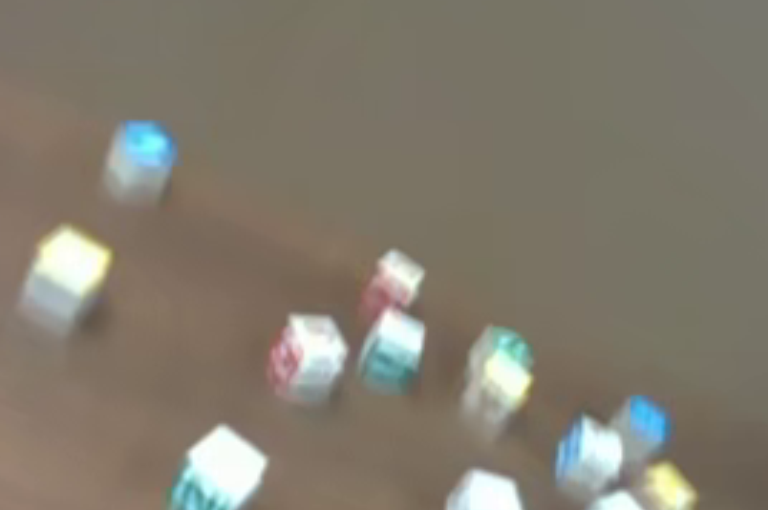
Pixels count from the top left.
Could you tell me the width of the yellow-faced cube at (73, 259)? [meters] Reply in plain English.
The estimated width of the yellow-faced cube at (73, 259) is 0.036 meters.
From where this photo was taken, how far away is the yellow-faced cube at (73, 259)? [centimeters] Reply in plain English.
The camera sees the yellow-faced cube at (73, 259) at a depth of 47.4 centimeters.
